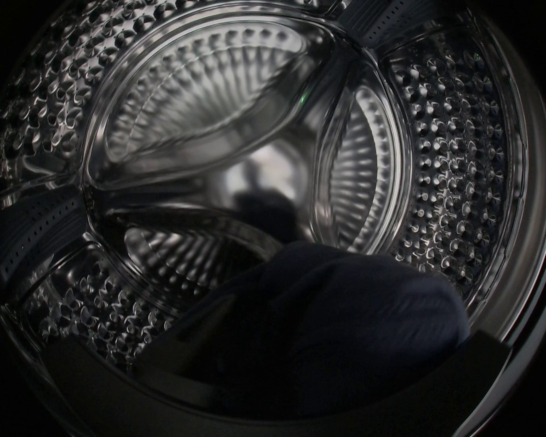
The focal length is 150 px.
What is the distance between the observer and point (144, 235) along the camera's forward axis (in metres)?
0.16

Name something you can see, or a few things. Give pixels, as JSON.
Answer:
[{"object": "drum", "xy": [443, 142]}]
